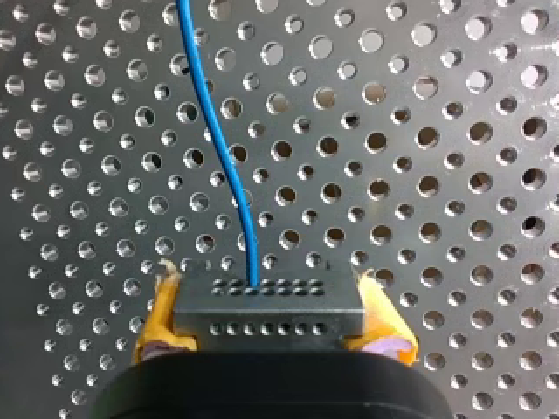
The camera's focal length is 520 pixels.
> I'm wondering how far point 437,276 is from point 177,247. Use millimeters. Answer in JSON.
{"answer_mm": 119}
> How far is point 360,105 from point 147,32? Use millimeters. Answer in JSON.
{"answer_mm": 96}
> Give the 3D distance separating point 476,65 and point 544,241. Use millimeters. Answer in JSON.
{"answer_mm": 78}
